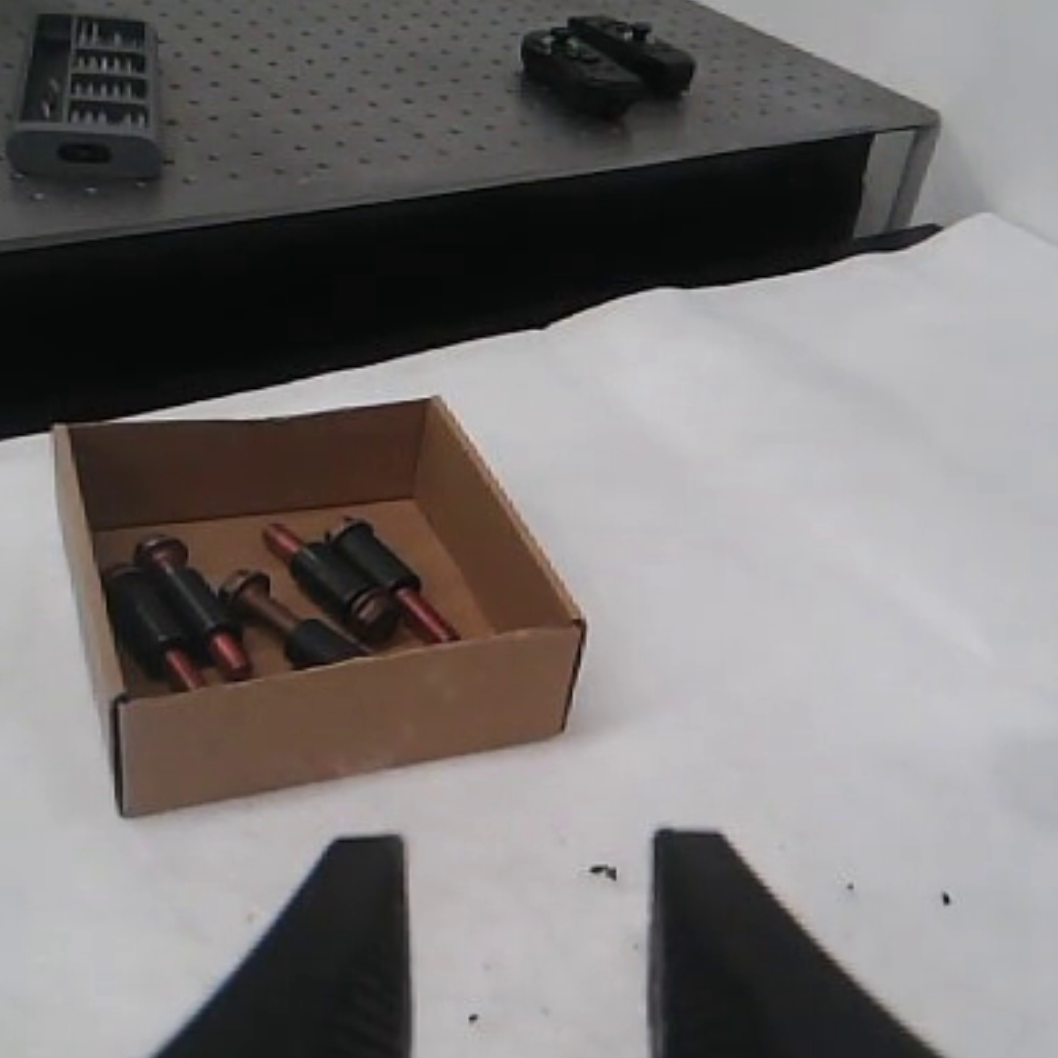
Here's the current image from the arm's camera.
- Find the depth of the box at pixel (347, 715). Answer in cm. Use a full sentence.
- Looking through the camera, the box at pixel (347, 715) is about 41 centimeters away.
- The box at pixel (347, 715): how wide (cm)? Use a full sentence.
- The physical width of the box at pixel (347, 715) comes out to 15 centimeters.
